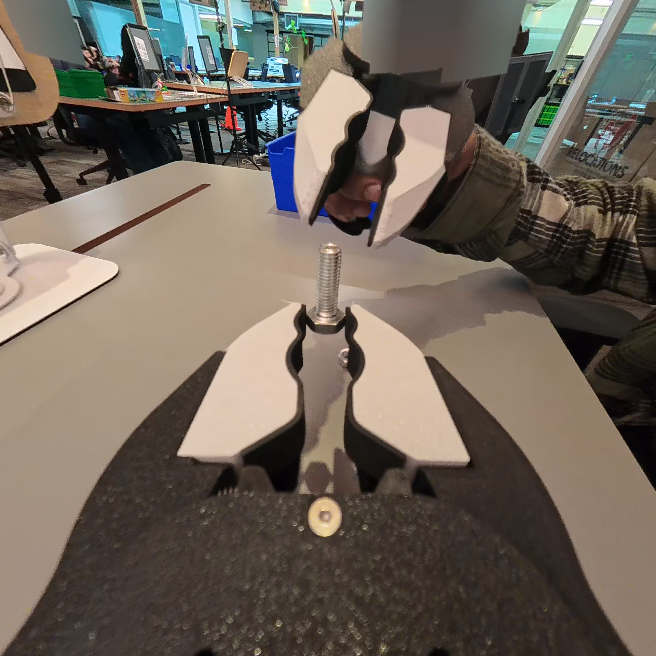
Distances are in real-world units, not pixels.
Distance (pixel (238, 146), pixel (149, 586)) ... 4035 mm
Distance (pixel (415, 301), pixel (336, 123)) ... 229 mm
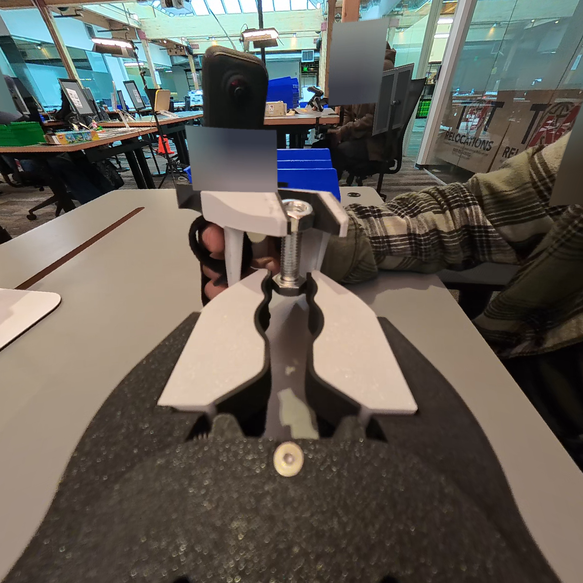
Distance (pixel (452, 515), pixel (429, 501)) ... 4 mm
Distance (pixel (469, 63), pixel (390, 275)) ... 4417 mm
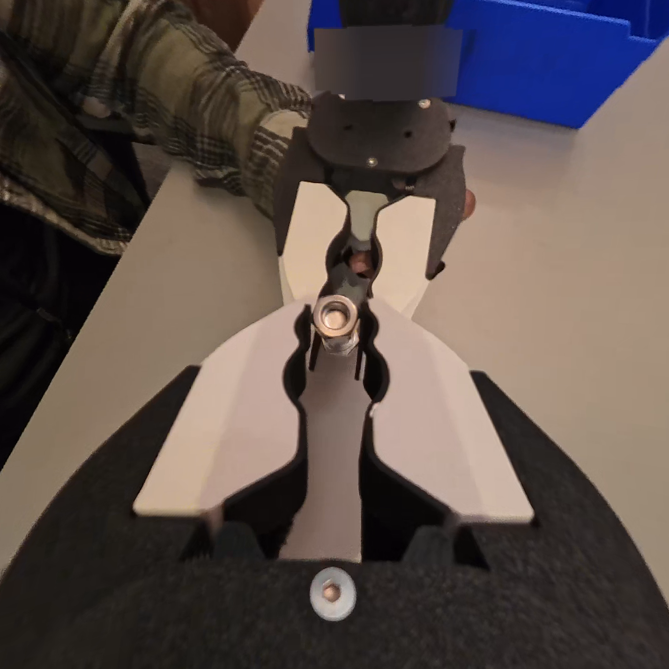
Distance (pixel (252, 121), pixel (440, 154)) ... 182 mm
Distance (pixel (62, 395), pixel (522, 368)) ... 370 mm
